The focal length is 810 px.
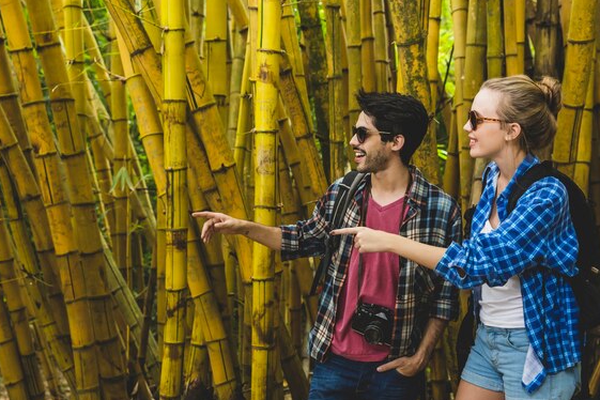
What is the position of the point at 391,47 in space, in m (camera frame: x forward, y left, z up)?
(3.26, -0.37, 0.61)

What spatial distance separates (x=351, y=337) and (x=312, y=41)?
1.27 metres

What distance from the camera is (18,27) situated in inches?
108

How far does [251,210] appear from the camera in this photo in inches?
127

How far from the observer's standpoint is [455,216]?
2187 mm

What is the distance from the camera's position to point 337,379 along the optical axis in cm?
214

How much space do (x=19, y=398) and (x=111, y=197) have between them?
1.06m

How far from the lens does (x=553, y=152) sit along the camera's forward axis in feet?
8.20

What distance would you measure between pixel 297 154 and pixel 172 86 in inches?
28.8

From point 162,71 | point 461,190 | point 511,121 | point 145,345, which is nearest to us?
point 511,121

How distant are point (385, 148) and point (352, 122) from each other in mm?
731

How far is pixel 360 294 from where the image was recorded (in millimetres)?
2124

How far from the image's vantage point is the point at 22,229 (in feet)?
10.6

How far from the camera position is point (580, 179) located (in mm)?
2564

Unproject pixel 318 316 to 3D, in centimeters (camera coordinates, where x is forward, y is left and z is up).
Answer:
(221, -5, -32)

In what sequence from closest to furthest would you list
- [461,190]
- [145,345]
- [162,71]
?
[162,71] → [461,190] → [145,345]

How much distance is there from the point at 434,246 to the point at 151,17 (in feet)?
3.75

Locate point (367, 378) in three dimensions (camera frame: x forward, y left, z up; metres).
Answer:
(2.13, -0.18, -0.47)

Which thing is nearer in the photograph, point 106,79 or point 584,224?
point 584,224

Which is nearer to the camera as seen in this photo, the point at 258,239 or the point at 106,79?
the point at 258,239

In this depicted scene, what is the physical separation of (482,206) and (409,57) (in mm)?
521

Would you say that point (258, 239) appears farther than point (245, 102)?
No

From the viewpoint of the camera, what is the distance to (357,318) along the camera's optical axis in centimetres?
210
